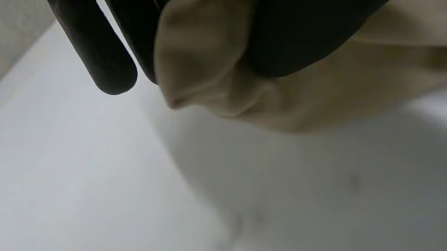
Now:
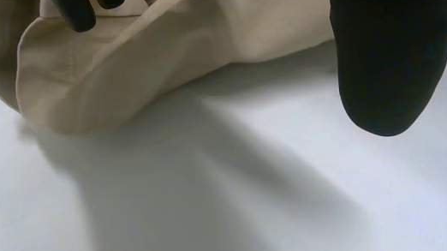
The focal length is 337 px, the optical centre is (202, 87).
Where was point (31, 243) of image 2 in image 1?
out of view
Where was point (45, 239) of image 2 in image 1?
out of view
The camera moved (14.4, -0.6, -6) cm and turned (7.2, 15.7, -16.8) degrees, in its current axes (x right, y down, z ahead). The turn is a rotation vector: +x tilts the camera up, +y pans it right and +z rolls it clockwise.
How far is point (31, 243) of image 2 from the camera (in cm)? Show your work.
Match in image 1: out of view, so can't triangulate
Depth ≈ 15.4 cm
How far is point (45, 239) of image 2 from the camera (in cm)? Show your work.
Match in image 1: out of view, so can't triangulate
Depth ≈ 15.5 cm
